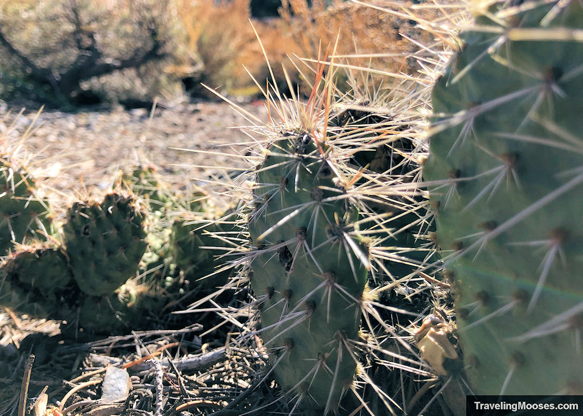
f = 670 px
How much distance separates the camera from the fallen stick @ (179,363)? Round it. 0.33 m
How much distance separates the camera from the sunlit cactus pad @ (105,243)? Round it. 0.34 m
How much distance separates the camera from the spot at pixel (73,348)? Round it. 0.35 m
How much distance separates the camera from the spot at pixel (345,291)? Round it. 0.25 m
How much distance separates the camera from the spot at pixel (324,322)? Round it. 0.26 m
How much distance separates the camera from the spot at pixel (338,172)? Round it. 0.26 m
